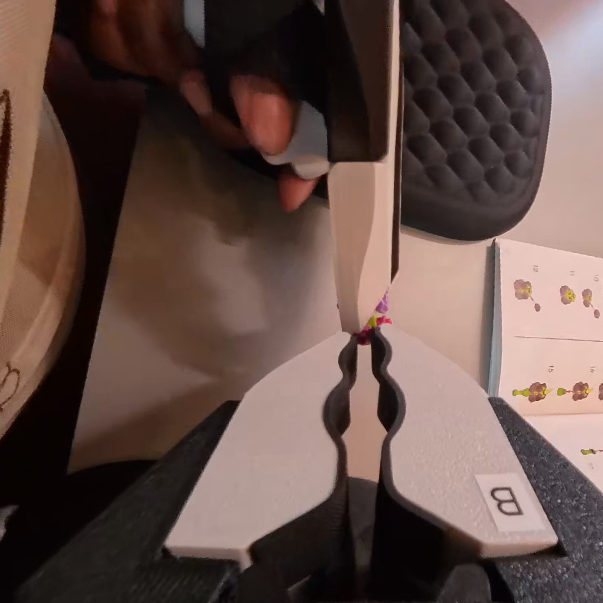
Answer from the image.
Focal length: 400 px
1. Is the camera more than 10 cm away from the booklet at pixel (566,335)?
yes
